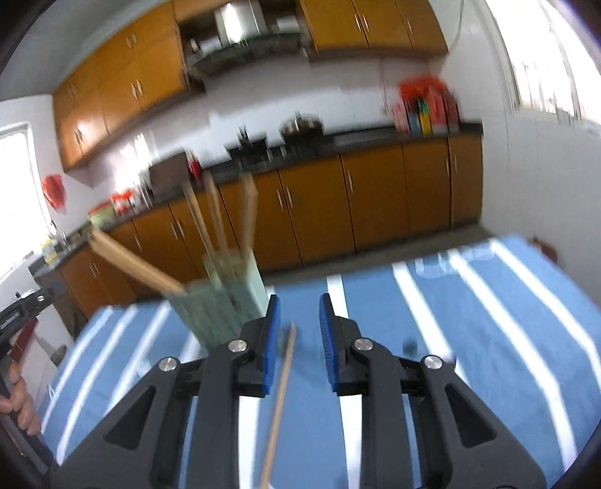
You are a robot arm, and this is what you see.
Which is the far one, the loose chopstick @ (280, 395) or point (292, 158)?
point (292, 158)
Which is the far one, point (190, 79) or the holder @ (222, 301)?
point (190, 79)
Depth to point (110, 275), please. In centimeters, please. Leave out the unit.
139.0
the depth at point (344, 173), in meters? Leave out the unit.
1.327
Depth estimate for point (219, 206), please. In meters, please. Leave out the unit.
1.380
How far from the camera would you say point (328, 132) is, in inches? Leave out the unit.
67.5
